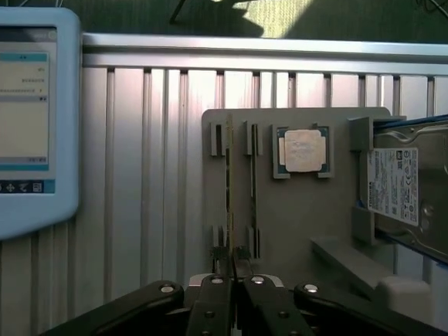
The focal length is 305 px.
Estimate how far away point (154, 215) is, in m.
0.330
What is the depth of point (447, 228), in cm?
20.7
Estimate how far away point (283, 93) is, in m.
0.336
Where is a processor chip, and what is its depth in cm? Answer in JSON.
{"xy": [302, 151], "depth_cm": 31.5}
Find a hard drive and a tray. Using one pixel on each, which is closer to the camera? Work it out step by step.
Hard drive: pixel (414, 189), depth ≈ 23.8 cm
Tray: pixel (291, 220), depth ≈ 32.8 cm
Depths: 23.8 < 32.8
Answer: hard drive
